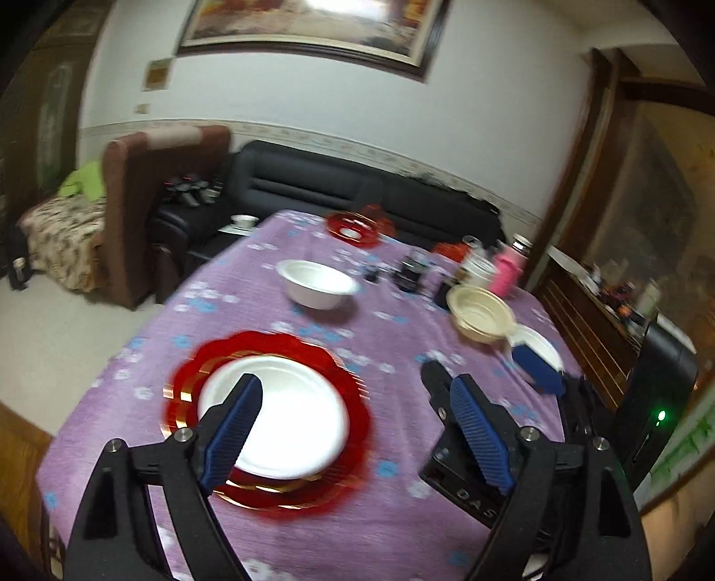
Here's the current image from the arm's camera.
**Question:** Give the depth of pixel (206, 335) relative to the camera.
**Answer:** About 32.3 cm

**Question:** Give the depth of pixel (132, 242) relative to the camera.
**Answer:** About 99.3 cm

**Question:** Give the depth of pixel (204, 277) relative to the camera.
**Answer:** About 41.3 cm

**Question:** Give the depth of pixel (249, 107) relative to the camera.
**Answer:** About 143.8 cm

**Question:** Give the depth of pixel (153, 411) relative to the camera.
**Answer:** About 21.3 cm

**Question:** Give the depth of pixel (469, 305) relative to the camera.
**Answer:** About 57.1 cm

